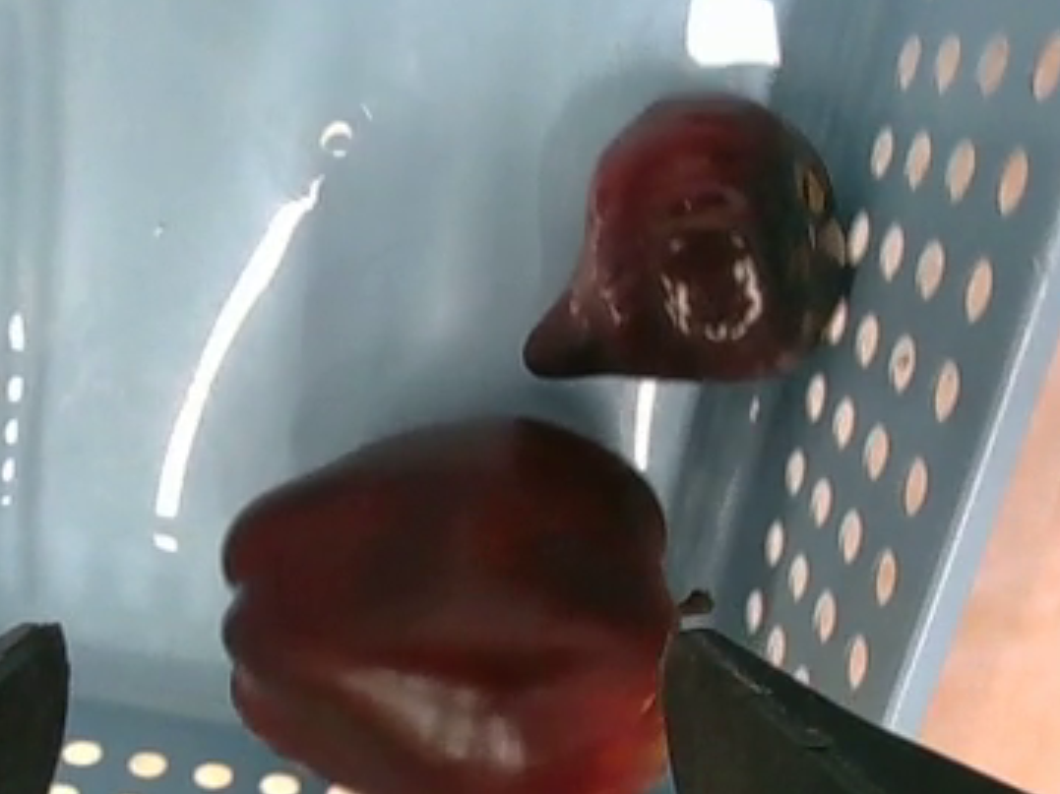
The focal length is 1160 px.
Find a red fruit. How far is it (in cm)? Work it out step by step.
Location: (713, 261)
Edges: (661, 376), (768, 110)
Span in the image = √((768 - 661)² + (376 - 110)²) = 287 px
Physical span ≈ 4.6 cm
Distance = focal length × physical span / span in the image = 1160 × 4.6 / 287 = 18.6 cm
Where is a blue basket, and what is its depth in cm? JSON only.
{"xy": [25, 157], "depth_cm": 23.2}
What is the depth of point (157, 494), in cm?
25.3
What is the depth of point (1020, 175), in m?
0.155
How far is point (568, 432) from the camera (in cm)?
22.7
